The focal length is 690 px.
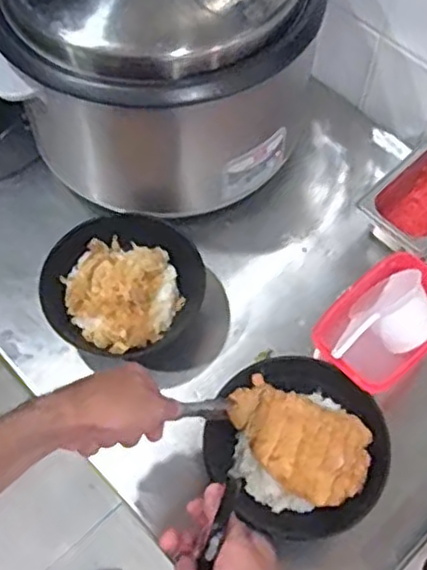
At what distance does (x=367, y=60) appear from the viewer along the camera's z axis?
1.024 metres

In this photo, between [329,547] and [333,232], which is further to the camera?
[333,232]

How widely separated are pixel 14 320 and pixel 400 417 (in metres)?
0.493

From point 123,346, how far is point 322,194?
36.8 cm

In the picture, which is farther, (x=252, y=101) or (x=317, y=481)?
(x=252, y=101)

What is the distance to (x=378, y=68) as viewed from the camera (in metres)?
1.004

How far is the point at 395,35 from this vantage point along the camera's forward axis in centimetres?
89.4

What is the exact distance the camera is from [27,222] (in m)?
0.951

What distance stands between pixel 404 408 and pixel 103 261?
0.407 m

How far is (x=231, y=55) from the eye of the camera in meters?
0.714

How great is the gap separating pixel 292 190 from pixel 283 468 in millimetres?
417

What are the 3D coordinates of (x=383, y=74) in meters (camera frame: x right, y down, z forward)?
(0.244, -0.302, 1.004)

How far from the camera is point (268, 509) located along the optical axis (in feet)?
2.310

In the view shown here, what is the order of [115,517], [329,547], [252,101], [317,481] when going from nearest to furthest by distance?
[317,481], [329,547], [252,101], [115,517]

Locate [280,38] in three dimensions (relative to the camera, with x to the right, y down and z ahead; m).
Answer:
(0.068, -0.251, 0.713)

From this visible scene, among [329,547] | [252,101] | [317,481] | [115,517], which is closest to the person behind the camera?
[317,481]

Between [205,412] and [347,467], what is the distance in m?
0.154

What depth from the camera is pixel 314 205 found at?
95.9 centimetres

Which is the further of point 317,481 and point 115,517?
point 115,517

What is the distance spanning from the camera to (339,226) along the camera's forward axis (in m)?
0.951

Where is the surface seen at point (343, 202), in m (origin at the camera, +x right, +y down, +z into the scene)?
(0.178, -0.113, 0.954)

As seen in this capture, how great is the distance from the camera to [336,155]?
99.9 cm

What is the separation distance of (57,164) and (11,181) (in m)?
0.069
